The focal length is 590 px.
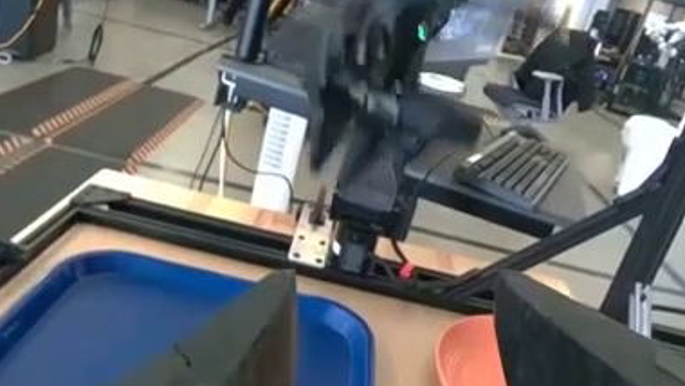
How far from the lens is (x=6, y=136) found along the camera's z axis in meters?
3.424

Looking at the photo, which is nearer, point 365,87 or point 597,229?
point 365,87

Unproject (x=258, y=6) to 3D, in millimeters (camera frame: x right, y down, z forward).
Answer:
(-207, -460, 1443)

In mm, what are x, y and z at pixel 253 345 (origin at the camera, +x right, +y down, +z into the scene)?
(-11, 19, 74)

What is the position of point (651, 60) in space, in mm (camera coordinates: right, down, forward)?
(3084, -1321, 5786)

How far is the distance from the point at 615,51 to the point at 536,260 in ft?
18.715

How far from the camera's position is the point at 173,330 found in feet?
2.242

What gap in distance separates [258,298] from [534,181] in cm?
137.0

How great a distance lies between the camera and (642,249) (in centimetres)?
83.0

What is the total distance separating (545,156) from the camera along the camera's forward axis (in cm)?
162.6

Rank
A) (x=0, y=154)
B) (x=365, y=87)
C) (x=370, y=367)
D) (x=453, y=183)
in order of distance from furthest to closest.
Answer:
(x=0, y=154) → (x=453, y=183) → (x=370, y=367) → (x=365, y=87)

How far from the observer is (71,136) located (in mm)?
3645

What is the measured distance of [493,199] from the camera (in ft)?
4.181

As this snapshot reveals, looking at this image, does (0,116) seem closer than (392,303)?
No

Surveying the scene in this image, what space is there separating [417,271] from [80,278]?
0.501 metres

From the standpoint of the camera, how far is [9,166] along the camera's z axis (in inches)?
121.74

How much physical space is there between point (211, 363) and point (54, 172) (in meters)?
3.466

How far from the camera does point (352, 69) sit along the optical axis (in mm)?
443

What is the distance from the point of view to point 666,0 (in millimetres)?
5667

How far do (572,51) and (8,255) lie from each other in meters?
5.751

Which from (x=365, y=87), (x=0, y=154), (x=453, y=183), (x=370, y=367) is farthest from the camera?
(x=0, y=154)

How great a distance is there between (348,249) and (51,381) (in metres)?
0.439

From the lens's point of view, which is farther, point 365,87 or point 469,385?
point 469,385
